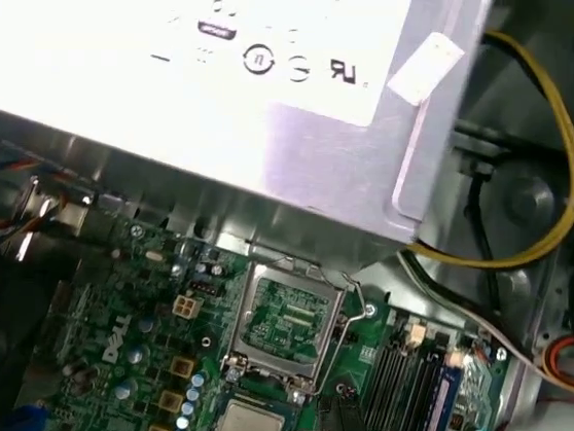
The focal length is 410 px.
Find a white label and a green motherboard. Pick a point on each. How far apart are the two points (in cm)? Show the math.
White label: pixel (436, 56), depth ≈ 8.2 cm
Green motherboard: pixel (148, 398), depth ≈ 21.4 cm
Offset across the image ≈ 16.3 cm
Depth offset = 21.4 - 8.2 = 13.2 cm
Total distance = √(offset across the image² + depth offset²) = √(16.3² + 13.2²) = 21.0 cm
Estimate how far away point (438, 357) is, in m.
0.201
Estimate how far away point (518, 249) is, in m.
0.231
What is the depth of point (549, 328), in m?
0.221
